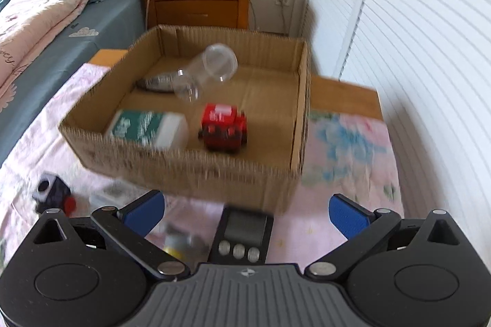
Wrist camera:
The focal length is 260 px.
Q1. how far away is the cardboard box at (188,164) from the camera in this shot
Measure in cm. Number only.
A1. 21.2

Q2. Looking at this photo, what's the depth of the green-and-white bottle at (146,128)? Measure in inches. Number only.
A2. 10.0

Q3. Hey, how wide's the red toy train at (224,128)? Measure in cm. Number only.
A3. 5.0

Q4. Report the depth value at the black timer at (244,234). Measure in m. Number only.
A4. 0.235

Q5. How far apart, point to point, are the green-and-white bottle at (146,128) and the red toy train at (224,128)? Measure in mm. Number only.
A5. 83

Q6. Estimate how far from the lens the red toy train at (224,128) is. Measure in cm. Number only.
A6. 27.4

